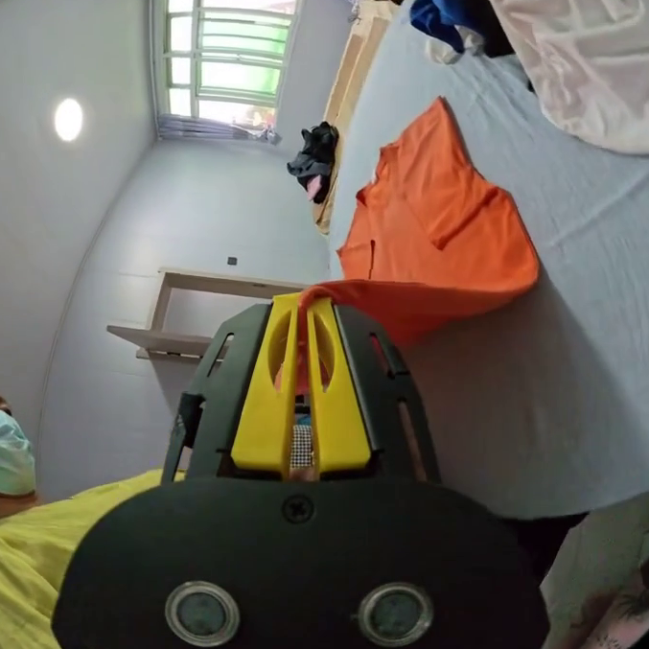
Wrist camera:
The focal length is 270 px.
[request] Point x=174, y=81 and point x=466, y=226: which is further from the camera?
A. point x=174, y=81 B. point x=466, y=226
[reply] A
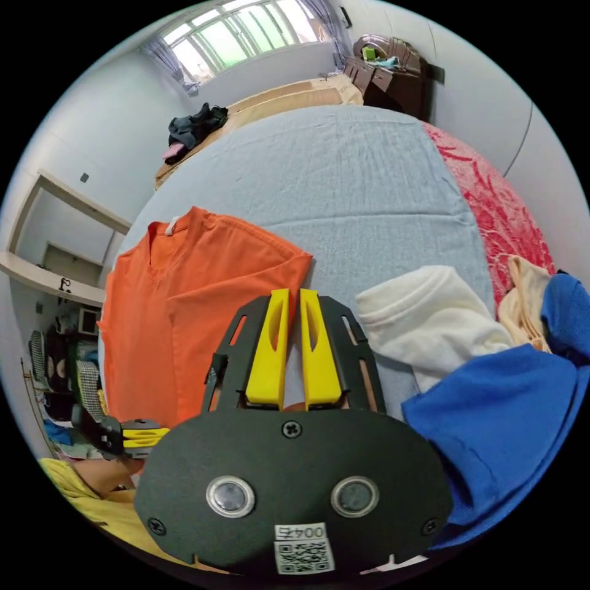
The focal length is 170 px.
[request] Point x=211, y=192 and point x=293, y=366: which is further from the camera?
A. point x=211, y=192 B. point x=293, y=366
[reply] A
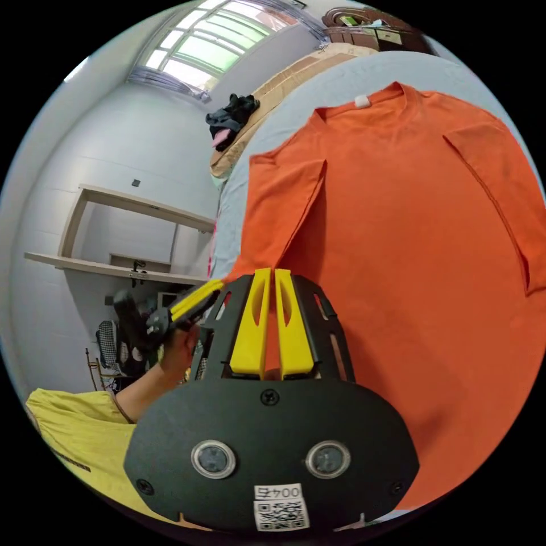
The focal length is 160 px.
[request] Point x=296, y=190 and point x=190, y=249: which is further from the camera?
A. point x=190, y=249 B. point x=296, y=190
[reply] A
